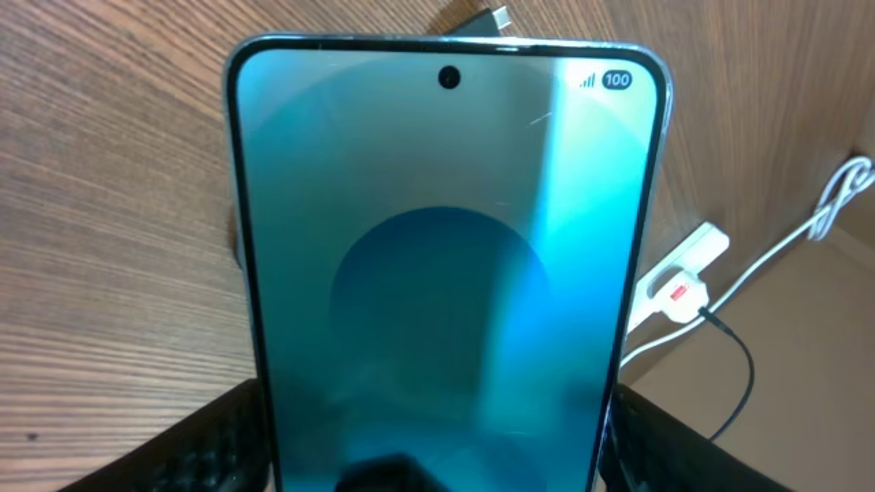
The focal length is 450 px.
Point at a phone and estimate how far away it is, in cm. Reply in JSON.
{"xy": [447, 156], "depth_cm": 7.0}
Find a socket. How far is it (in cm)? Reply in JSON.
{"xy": [703, 246], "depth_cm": 47.1}
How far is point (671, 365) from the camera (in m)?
0.81
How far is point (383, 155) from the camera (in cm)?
7.0
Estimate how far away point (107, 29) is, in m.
0.13
